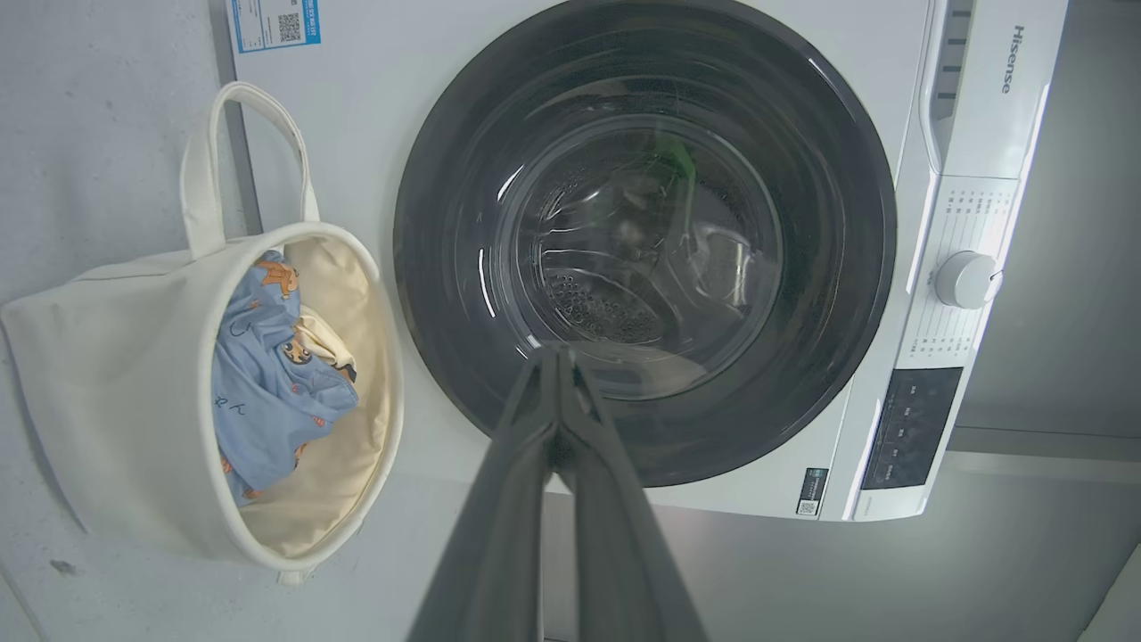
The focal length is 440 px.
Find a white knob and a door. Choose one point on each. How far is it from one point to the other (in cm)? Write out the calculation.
White knob: pixel (964, 279), depth: about 38.9 cm
Door: pixel (642, 240), depth: about 48.3 cm
Offset in the image plane: about 29.0 cm
Depth offset = 48.3 - 38.9 = 9.4 cm
Straight-line distance = sqrt(offset in the image plane^2 + depth offset^2) = sqrt(29.0^2 + 9.4^2) = 30.5 cm
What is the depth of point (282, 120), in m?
0.371
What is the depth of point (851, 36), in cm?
35.6
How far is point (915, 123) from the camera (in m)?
0.374
